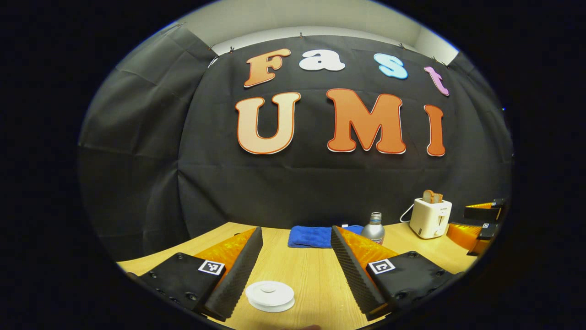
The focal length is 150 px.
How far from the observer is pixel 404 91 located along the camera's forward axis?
1.637ft

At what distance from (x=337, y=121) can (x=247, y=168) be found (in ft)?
1.489

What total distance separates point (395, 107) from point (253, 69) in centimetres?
78.1

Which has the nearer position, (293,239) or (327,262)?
(327,262)

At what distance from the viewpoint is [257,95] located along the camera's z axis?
62.9cm

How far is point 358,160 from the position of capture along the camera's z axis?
55.6 cm

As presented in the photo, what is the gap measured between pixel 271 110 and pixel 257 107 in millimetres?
76

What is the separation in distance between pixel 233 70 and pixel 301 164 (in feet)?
2.456

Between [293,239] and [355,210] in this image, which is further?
[355,210]

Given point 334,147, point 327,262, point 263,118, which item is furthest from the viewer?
point 263,118

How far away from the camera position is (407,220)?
1.773 ft

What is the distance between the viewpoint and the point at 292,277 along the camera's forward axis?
0.928 feet

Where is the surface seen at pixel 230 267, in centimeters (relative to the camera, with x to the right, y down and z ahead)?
(-4.1, 7.2, 6.7)

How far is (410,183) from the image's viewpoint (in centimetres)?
52.3

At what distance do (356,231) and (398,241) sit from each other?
193 mm

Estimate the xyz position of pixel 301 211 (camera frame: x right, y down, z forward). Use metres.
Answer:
(0.038, 0.217, 0.623)

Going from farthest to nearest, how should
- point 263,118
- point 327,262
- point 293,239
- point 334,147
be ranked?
point 263,118
point 334,147
point 293,239
point 327,262

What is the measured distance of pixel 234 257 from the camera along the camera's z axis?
0.081 m

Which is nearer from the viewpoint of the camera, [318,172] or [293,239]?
[293,239]

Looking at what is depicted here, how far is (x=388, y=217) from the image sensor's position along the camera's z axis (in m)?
0.560

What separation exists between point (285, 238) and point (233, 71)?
3.404 ft

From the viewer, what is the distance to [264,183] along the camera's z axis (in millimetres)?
638

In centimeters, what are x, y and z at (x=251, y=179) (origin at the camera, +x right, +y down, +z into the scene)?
(-19.0, 5.5, 64.5)
